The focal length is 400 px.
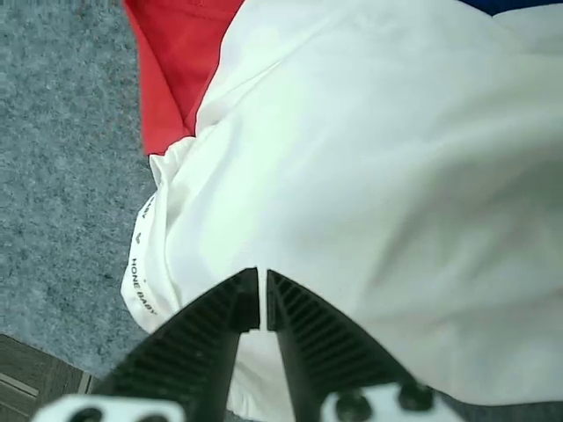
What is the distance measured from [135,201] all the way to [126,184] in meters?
0.012

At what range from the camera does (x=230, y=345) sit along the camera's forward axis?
0.347ft

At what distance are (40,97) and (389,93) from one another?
0.707 feet

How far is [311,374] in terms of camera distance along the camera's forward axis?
86 mm

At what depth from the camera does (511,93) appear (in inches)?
5.36

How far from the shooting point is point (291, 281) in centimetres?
12.1

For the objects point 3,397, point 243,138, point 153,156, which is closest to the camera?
point 243,138

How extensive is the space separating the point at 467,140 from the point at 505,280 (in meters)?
0.058

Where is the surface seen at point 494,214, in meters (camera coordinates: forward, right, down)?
(0.146, 0.079, 0.001)

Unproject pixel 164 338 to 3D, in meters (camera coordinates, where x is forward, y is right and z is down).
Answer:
(0.095, -0.028, 0.030)

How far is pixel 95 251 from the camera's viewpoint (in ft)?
0.860

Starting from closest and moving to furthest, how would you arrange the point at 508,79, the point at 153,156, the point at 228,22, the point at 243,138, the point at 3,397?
the point at 508,79 < the point at 243,138 < the point at 153,156 < the point at 228,22 < the point at 3,397

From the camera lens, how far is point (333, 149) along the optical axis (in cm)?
14.4

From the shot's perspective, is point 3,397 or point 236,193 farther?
point 3,397

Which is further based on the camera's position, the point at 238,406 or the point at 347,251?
the point at 238,406

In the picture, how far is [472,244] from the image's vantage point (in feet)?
0.477

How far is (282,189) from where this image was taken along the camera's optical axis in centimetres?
14.7

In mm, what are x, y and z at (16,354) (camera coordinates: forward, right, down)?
(1178, -783, 424)

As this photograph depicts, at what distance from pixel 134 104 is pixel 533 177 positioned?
0.685ft

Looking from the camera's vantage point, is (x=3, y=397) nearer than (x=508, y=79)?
No

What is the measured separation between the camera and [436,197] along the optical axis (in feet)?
0.449

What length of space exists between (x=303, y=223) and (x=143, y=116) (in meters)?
0.131

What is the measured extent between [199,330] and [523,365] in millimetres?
148
